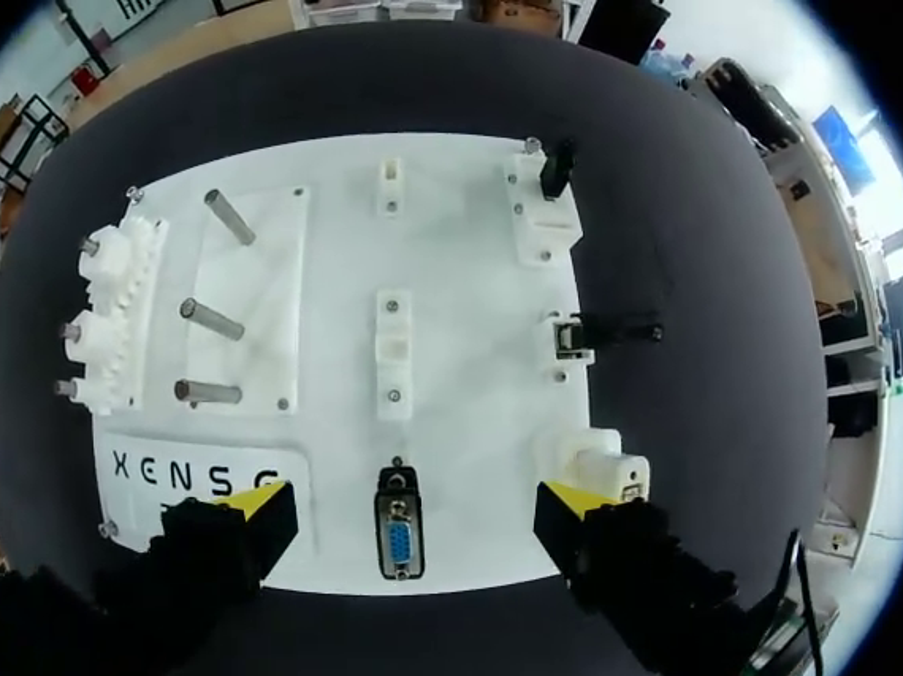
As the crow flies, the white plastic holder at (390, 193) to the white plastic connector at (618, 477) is 16.0 cm.
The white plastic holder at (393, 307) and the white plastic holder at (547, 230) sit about 8.2 cm from each other.
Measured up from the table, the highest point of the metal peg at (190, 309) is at 5.7 cm.
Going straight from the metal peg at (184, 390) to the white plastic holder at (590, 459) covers 14.9 cm.
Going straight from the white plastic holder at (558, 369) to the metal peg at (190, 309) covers 15.9 cm.
